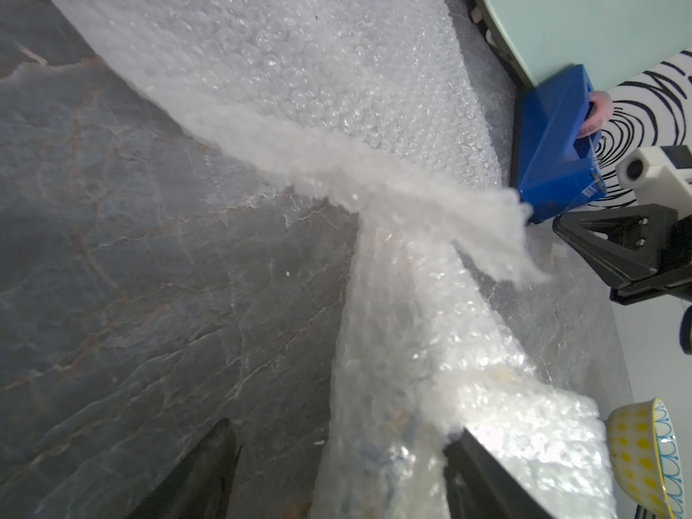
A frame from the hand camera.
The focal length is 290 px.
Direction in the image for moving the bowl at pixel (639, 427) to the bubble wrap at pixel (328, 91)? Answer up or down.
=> up
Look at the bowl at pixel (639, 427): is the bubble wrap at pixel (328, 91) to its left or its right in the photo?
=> left
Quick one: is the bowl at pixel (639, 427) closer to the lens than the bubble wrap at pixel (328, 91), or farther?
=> farther
